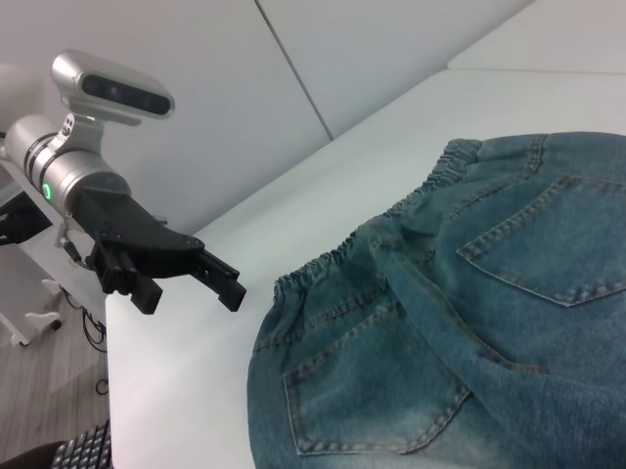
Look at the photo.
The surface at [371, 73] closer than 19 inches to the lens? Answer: No.
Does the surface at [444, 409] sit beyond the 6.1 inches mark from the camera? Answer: Yes.
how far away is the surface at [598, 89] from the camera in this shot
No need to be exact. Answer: Around 24 inches.
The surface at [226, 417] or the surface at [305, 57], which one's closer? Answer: The surface at [226, 417].
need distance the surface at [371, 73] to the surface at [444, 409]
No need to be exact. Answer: Around 25 inches.
